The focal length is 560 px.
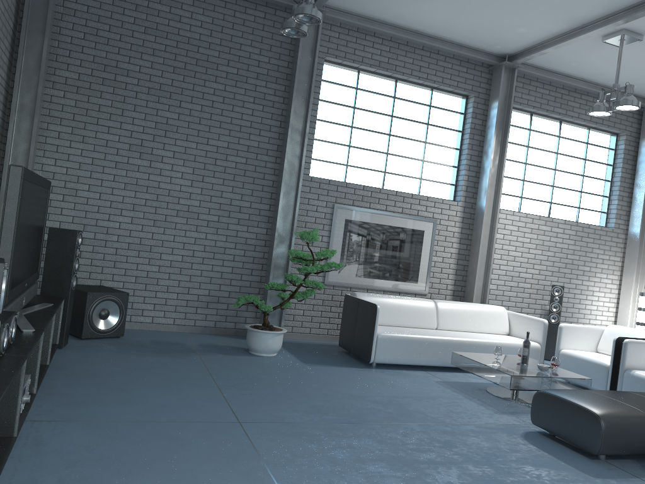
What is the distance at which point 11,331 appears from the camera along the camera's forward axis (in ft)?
9.00

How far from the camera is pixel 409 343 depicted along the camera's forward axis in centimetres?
584

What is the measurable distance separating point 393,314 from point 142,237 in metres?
2.96

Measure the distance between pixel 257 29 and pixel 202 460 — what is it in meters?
5.14

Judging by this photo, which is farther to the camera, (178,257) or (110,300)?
(178,257)

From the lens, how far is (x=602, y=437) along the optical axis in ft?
12.0

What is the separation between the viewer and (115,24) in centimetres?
601

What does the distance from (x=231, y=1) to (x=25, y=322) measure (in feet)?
14.9

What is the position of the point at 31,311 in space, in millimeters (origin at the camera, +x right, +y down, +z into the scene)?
(-1956, 464, 3758)

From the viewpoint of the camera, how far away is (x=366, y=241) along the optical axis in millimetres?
7130

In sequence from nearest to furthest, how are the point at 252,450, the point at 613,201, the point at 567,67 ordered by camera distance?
the point at 252,450 → the point at 567,67 → the point at 613,201

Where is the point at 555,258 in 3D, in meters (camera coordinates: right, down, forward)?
(3.42, 0.24, 8.22)

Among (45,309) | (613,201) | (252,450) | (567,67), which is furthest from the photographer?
(613,201)

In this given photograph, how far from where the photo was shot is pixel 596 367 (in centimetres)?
575

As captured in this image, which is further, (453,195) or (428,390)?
(453,195)

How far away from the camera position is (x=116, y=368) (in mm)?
4498

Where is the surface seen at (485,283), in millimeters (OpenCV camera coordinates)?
(2194, 564, 7526)

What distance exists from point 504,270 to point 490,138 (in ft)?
6.15

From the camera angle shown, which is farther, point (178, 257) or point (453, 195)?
point (453, 195)

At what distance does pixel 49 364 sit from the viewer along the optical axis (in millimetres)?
3970

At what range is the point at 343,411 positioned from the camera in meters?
4.12

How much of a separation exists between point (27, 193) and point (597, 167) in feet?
26.7

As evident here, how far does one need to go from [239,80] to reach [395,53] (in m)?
2.10
